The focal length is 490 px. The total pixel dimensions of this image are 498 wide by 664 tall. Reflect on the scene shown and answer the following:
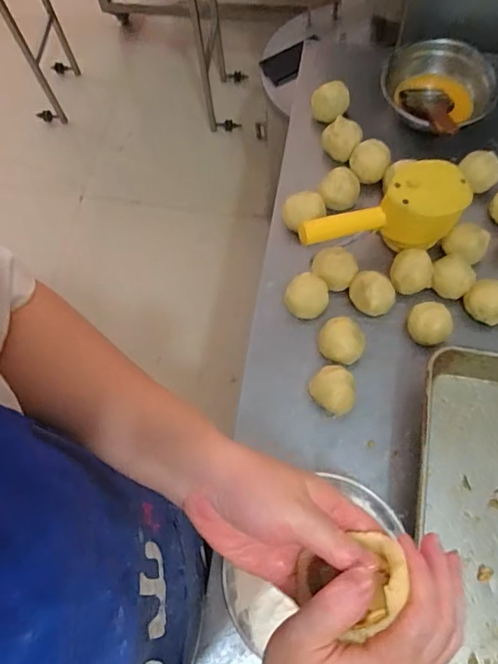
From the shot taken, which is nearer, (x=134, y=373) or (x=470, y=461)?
(x=134, y=373)

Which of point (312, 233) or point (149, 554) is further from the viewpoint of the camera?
point (312, 233)

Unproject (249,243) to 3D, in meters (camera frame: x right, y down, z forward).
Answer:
(0.005, -0.296, 1.679)

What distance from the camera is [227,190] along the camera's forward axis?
174.3cm

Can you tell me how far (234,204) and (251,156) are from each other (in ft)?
0.581

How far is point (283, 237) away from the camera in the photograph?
27.52 inches

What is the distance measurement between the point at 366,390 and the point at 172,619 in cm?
34.3

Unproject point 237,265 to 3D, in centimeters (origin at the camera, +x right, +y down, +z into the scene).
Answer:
(-3.7, -22.2, 169.2)

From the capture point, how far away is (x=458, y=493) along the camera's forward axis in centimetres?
52.7

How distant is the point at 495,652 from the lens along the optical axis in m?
0.465

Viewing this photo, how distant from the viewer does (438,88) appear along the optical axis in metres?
0.755

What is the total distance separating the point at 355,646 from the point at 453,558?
3.50 inches

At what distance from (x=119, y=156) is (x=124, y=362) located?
1.648 metres

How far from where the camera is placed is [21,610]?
0.183m

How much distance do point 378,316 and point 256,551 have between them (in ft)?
1.354

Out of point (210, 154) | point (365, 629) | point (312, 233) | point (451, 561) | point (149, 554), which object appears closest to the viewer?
point (365, 629)

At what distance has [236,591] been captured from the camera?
48.7 centimetres

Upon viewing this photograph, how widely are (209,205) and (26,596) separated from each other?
165.5cm

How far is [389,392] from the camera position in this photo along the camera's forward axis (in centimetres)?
61.0

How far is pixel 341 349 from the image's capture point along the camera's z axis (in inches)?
23.54

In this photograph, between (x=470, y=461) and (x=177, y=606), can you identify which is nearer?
(x=177, y=606)

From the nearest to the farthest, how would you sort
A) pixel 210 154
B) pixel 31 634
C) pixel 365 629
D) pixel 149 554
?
pixel 31 634 → pixel 365 629 → pixel 149 554 → pixel 210 154

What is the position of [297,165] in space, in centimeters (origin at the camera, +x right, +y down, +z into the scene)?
(7.5, -25.1, 76.1)
